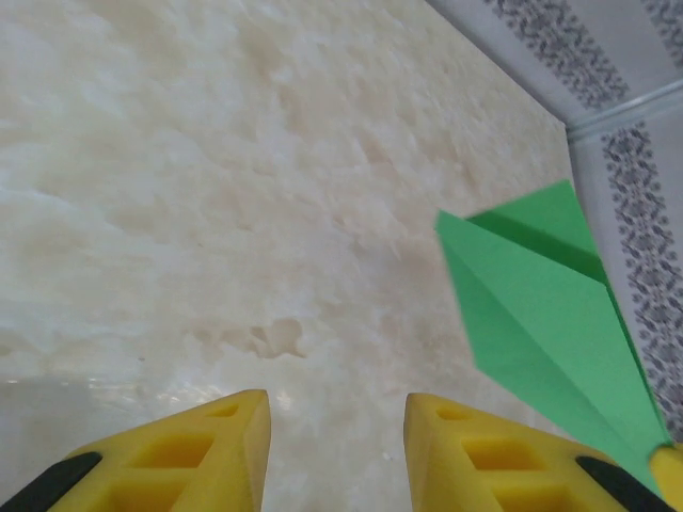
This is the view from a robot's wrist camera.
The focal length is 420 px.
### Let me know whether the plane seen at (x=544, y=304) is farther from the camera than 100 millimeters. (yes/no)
yes

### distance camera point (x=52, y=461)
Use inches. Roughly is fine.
7 inches

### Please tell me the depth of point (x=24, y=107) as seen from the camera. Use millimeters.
210 millimeters

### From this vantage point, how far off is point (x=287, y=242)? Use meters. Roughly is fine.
0.30 meters

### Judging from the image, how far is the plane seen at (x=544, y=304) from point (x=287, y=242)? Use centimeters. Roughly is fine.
17 centimeters

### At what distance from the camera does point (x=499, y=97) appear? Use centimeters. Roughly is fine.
60 centimeters

